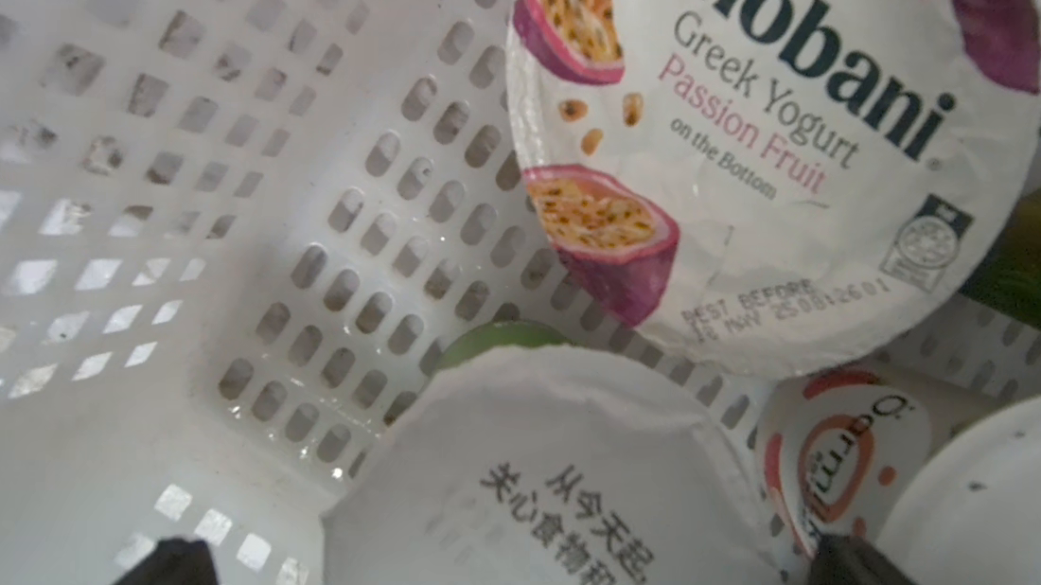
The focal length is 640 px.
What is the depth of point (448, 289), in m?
0.16
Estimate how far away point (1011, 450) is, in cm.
11.2
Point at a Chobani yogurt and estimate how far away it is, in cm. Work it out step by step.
Position in the image: (772, 70)
Edges: (512, 121), (1037, 13)
Span in the image = √((1037 − 512)² + (121 − 13)²) = 536 px
Actual span ≈ 9.4 cm
Depth = focal length × actual span / span in the image = 640 × 9.4 / 536 = 11.2 cm
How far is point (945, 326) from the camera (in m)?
0.18
